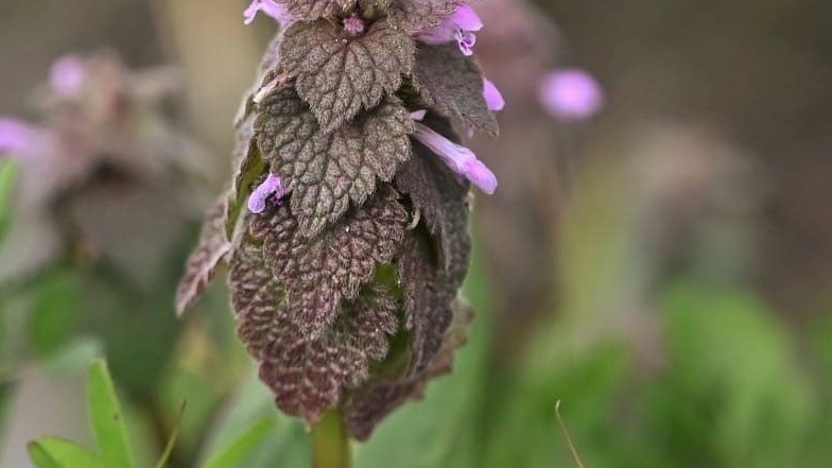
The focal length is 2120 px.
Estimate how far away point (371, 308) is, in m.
0.219
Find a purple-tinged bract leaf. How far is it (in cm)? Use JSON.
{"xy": [302, 352], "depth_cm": 22.2}
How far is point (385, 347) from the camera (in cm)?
21.8
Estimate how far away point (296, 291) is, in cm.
21.5
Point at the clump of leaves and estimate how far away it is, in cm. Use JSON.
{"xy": [350, 182], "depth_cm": 21.2}
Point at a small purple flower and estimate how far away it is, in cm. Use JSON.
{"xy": [457, 158], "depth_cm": 21.7}
